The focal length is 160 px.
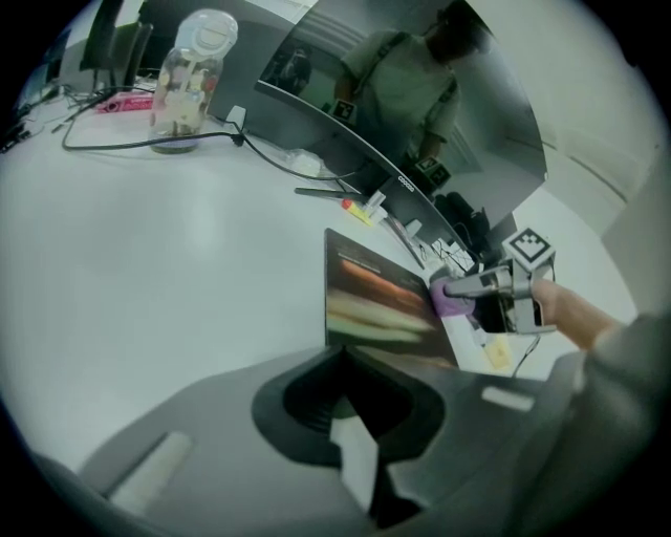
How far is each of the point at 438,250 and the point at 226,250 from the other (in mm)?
737

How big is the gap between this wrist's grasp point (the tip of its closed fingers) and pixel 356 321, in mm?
32

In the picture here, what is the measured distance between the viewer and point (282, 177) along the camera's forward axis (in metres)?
0.235

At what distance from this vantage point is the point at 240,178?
0.171 m

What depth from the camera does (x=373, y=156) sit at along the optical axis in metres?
0.238

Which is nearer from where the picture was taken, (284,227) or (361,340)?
(361,340)

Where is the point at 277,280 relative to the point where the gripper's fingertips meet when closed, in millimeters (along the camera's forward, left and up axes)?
(12, 58, 44)

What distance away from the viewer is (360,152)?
0.865 ft

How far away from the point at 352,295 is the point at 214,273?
0.123 meters

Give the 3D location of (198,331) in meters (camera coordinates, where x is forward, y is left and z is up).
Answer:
(0.069, 0.080, -0.036)

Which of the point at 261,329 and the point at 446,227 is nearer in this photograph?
the point at 261,329

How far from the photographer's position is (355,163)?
0.294m

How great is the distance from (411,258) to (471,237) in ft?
2.251

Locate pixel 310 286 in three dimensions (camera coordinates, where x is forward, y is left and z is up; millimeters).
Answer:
(138, 25, -16)

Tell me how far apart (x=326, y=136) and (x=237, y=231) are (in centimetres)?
25.2

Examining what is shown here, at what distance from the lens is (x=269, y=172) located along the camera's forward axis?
0.731ft

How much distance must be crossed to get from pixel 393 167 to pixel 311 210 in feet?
0.565

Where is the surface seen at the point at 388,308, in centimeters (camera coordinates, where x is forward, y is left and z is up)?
(18.0, -5.8, -4.8)

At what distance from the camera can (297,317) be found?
0.371 ft

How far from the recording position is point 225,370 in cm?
6.7

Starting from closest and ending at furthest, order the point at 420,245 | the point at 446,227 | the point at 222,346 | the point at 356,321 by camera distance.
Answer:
the point at 222,346, the point at 356,321, the point at 446,227, the point at 420,245

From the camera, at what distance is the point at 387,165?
0.248 metres

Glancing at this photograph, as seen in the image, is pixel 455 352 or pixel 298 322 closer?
pixel 298 322

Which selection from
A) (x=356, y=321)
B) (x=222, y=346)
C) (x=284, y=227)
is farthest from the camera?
(x=284, y=227)

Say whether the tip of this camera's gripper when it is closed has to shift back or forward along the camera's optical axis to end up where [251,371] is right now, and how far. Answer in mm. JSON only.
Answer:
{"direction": "back", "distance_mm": 23}

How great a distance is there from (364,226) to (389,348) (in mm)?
230

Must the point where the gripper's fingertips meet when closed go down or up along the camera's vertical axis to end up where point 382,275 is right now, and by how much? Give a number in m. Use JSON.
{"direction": "up", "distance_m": 0.044}
